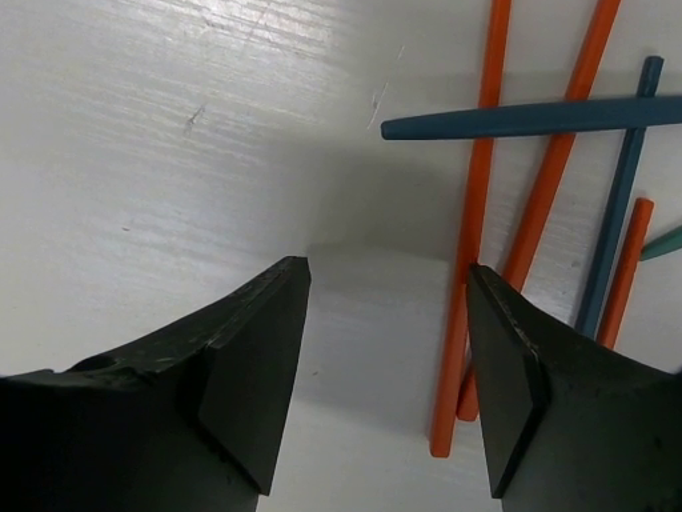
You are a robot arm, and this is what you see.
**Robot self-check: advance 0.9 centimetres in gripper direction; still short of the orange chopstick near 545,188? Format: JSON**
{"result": true}

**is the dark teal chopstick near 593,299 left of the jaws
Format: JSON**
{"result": false}

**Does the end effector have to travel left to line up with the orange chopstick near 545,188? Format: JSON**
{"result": false}

